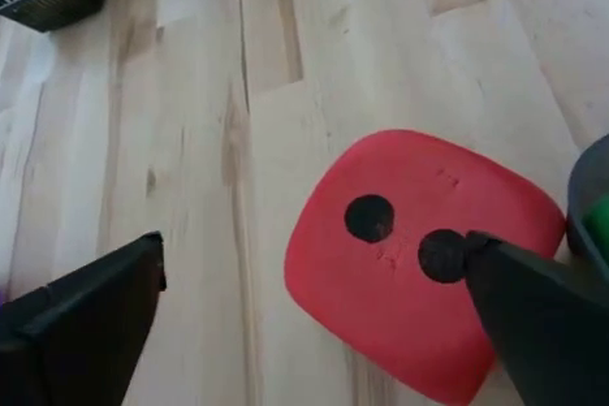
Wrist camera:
answer left or right: which way must the black basket at pixel (63, 1) move to be horizontally centred in the image? Format: JSON

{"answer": "right"}

Looking at this image, would you say the red die sits to the right of the gripper? Format: JSON

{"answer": true}

If the black basket at pixel (63, 1) were pushed to the red die, would it move closer to the viewer or farther from the viewer? Format: JSON

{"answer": "closer"}

in the photo, does the red die have to go down or up to get to the black basket at pixel (63, 1)? Format: JSON

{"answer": "up"}

